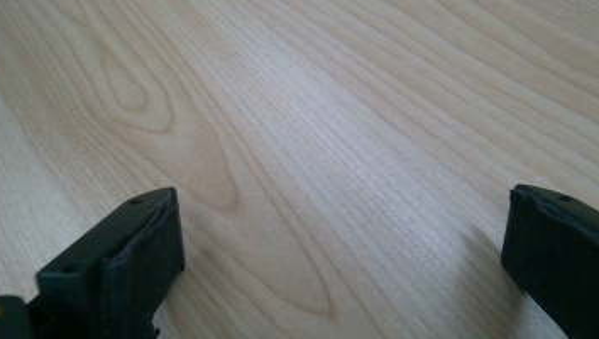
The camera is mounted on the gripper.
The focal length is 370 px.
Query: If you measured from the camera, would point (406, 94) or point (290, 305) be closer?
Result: Looks like point (290, 305).
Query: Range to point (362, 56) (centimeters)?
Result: Maybe 13.4 centimeters.
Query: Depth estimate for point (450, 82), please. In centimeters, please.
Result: It's 12.8 centimeters away.
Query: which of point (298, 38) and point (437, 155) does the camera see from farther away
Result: Probably point (298, 38).
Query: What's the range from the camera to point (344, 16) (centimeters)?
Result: Roughly 14.5 centimeters from the viewpoint.
